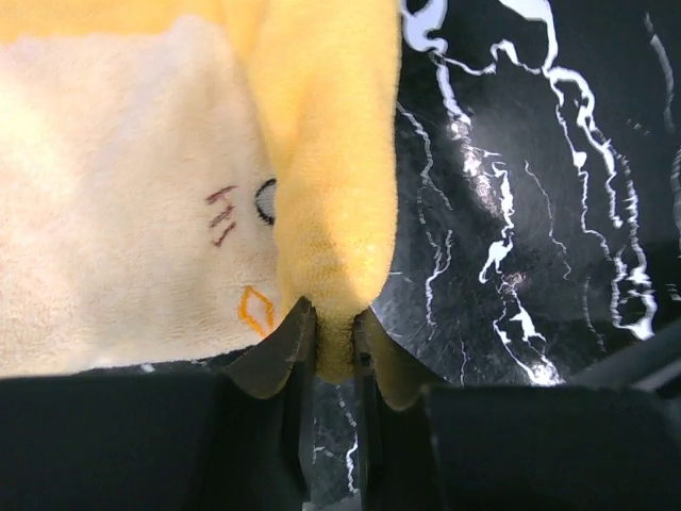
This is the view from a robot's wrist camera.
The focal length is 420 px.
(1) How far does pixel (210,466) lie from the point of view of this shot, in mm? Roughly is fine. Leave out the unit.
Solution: 42
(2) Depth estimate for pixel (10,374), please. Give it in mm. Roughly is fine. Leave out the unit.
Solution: 157
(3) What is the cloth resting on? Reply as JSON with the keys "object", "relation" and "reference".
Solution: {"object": "cloth", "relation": "on", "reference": "black surface with white veins"}
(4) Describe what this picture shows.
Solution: A dark gripper pinches a fold of a fuzzy yellow and cream cloth with small stitched details, over a shiny black surface with white marble-like veins.
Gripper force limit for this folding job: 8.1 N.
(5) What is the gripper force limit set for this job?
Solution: 8.1 N
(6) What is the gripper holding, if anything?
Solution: The edge of a yellow cloth
